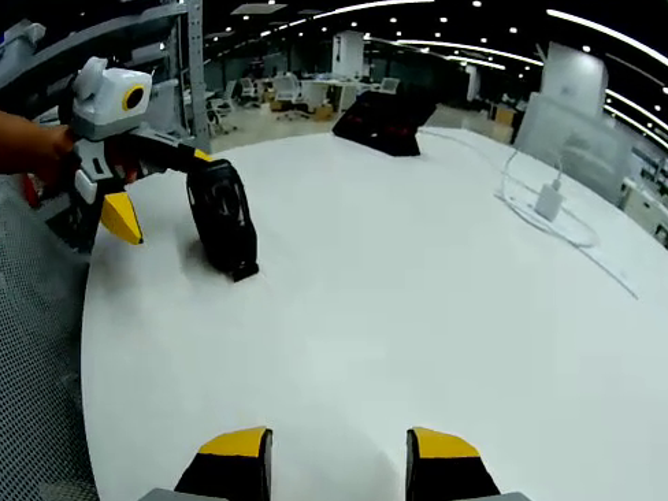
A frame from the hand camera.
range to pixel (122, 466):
100 mm.
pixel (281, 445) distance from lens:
129 mm.
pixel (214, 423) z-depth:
136 mm.
